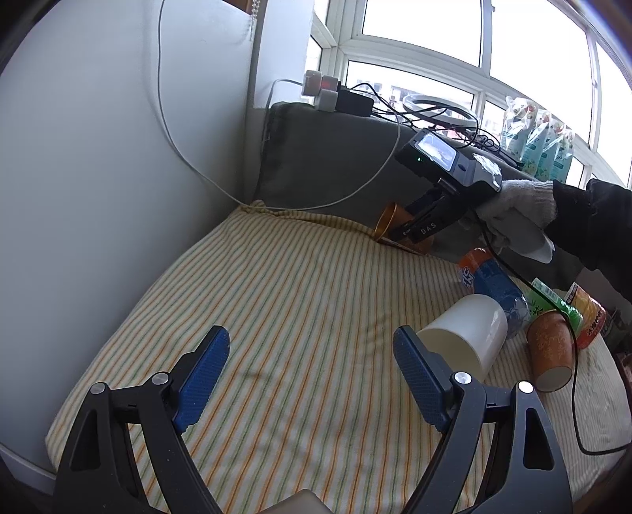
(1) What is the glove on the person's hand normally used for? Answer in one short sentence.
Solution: It is normally used to cover and protect the hand.
(2) depth from camera for pixel (179,233)
Solution: Approximately 31.6 centimeters
(3) what depth is the white cup near (466,336) at
Solution: Approximately 13.8 centimeters
(4) is the spot near (277,316) closer than 10 centimeters to the camera
Answer yes or no.
Solution: No
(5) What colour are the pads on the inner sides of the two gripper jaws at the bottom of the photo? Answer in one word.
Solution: Blue
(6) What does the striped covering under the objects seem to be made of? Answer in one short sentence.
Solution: It seems to be made of fabric.
